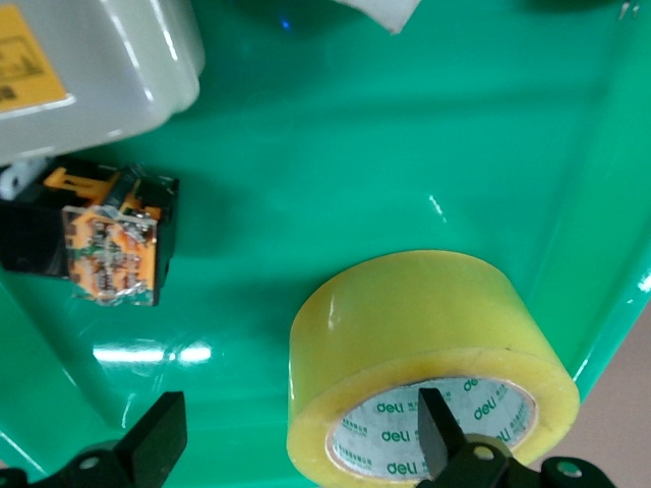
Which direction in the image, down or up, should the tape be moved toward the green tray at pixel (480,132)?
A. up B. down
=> A
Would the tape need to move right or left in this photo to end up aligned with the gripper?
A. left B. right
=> A
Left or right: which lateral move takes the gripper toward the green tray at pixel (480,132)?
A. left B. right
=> B
